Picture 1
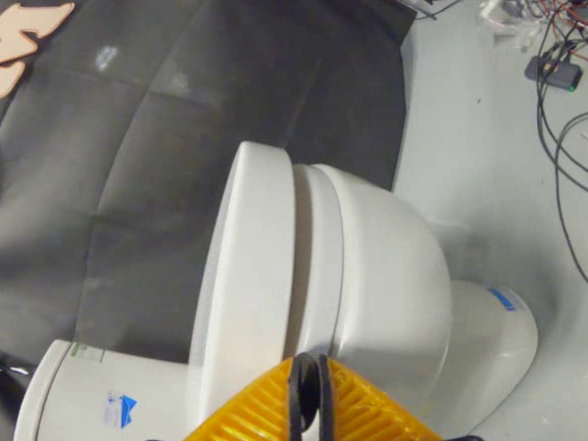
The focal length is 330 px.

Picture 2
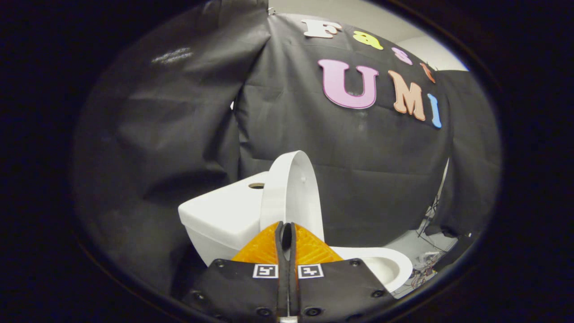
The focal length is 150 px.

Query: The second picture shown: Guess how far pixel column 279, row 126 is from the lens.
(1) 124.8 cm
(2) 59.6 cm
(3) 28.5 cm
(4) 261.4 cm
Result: 2
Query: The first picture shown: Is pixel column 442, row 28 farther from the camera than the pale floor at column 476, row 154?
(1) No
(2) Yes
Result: 2
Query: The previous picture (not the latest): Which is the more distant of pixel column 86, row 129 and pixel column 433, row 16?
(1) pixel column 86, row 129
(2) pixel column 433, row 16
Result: 2
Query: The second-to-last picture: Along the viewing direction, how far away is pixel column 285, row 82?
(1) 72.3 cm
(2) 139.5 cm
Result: 1
